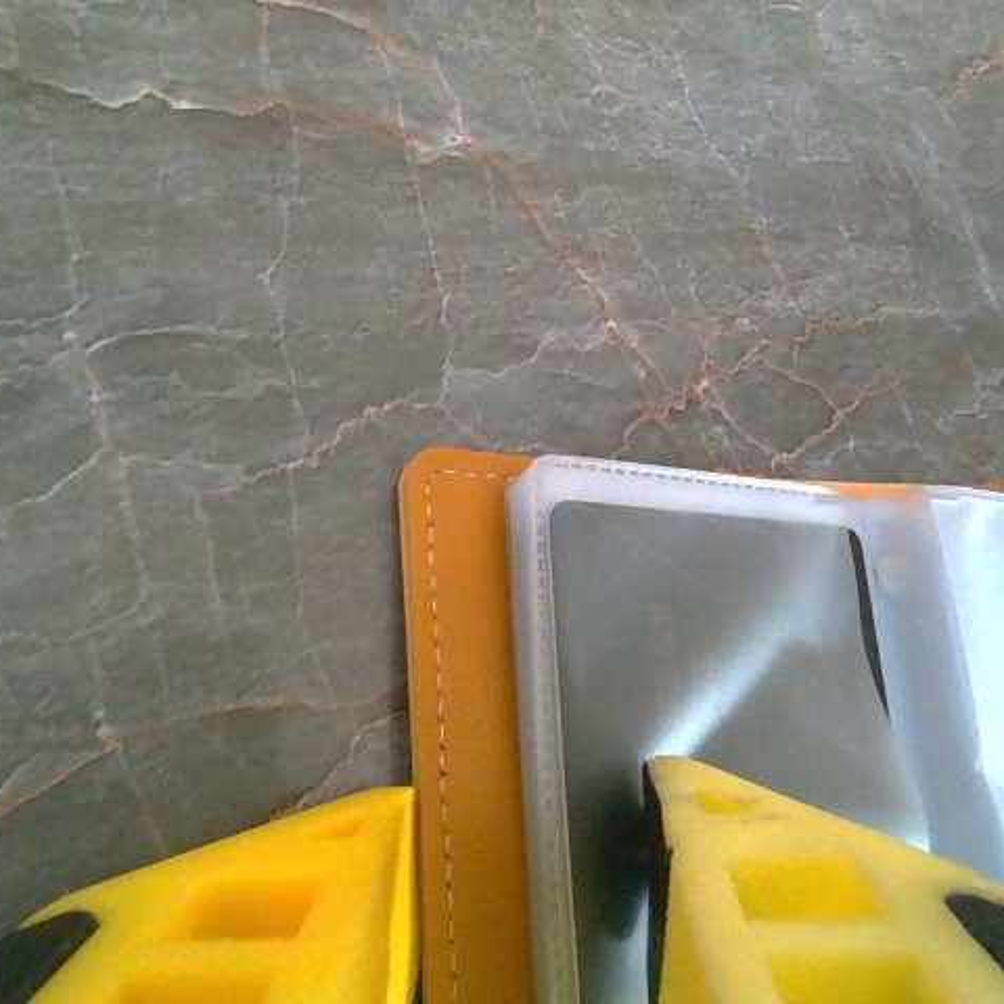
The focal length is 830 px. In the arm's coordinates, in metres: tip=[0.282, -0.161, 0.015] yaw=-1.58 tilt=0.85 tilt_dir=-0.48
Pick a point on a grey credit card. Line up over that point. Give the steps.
Grey credit card: pixel (708, 628)
Where the gripper would land: (528, 807)
Error right in the image: about 0.026 m
Error up in the image: about 0.022 m
Image right, in the arm's axes = (cos(yaw), sin(yaw)) = (cos(-1.58), sin(-1.58)) = (-0.009, -1.000)
Image up, in the arm's axes = (-sin(yaw), cos(yaw)) = (1.000, -0.009)
Move = error right * image right + error up * image up = 0.026 * (-0.009, -1.000) + 0.022 * (1.000, -0.009) = (0.022, -0.026) m
Goal = tip + move = (0.282, -0.161) + (0.022, -0.026) = (0.304, -0.187) m
Length of the move = sqrt(0.022^2 + (-0.026)^2) = 0.034 m
Lined up to begin with (within 0.02 m)? 0.034 >= 0.02, so no
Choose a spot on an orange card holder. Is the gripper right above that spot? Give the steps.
Orange card holder: pixel (463, 691)
Where the gripper would land: (528, 807)
Error right in the image: about -0.008 m
Error up in the image: about 0.013 m
Image right, in the arm's axes = (cos(yaw), sin(yaw)) = (cos(-1.58), sin(-1.58)) = (-0.009, -1.000)
Image up, in the arm's axes = (-sin(yaw), cos(yaw)) = (1.000, -0.009)
Move = error right * image right + error up * image up = -0.008 * (-0.009, -1.000) + 0.013 * (1.000, -0.009) = (0.013, 0.008) m
Goal = tip + move = (0.282, -0.161) + (0.013, 0.008) = (0.295, -0.153) m
Length of the move = sqrt(0.013^2 + 0.008^2) = 0.015 m
Lined up (within 0.02 m)? 0.015 < 0.02, so yes
